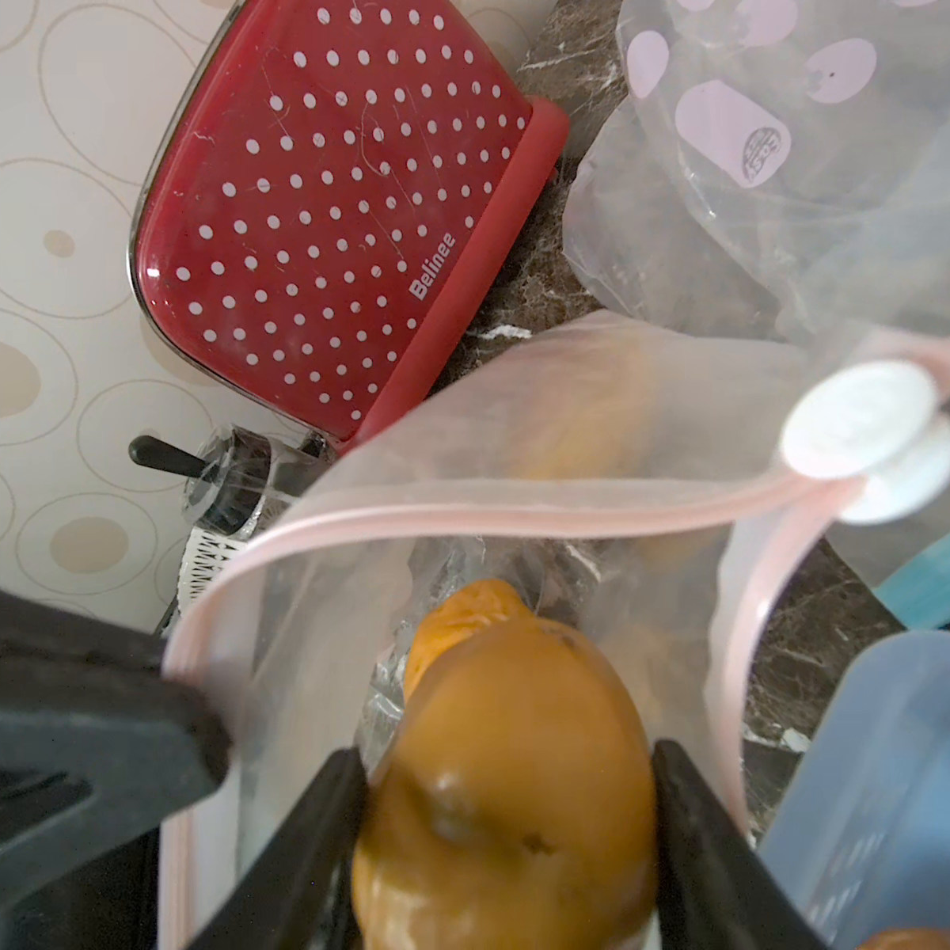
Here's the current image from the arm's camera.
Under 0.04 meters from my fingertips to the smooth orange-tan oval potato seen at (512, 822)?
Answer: yes
